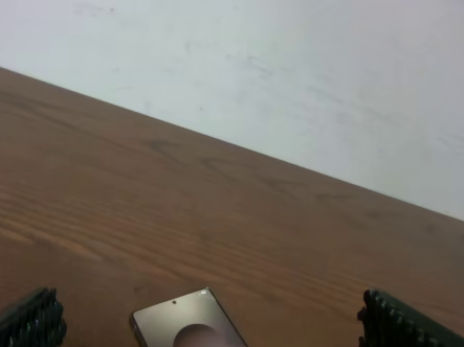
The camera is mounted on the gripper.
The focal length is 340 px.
- what in-plane offset gets the end effector aligned with the phone in the wrist cam view
Tell me briefly.
- 0.8 in left and 5.8 in down.
- depth from camera for the phone
Answer in a sentence.
- I'd estimate 10.2 in.
